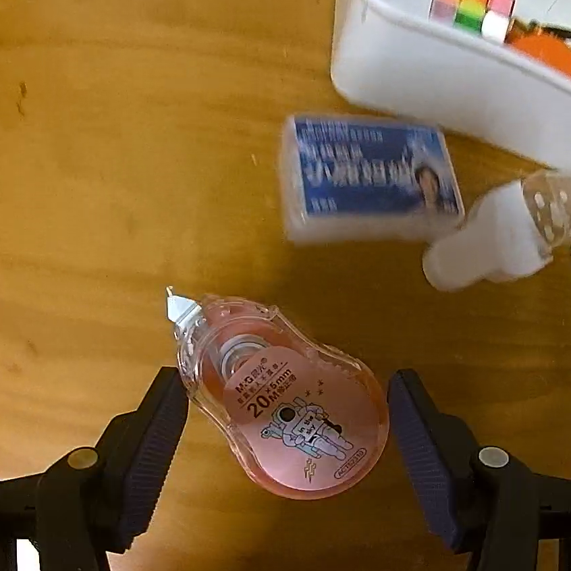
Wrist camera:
Taking the white bin located at column 507, row 90 as reference, the blue-labelled box located at column 372, row 181 appears on the left side in the photo.
For the blue-labelled box located at column 372, row 181 to get to the pink correction-tape dispenser, it must be dragged across the image to the left.
The pink correction-tape dispenser sits, compared with the coloured cube located at column 473, row 5, to the left in the photo.
The vertical direction in the picture that takes the pink correction-tape dispenser to the coloured cube located at column 473, row 5 is up.
For the white bottle to be centred across the width of the image, it must move to the left.
the depth move for the pink correction-tape dispenser to reach the white bottle, relative to the camera, is farther
toward the white bin located at column 507, row 90, the camera-relative depth direction for the pink correction-tape dispenser: farther
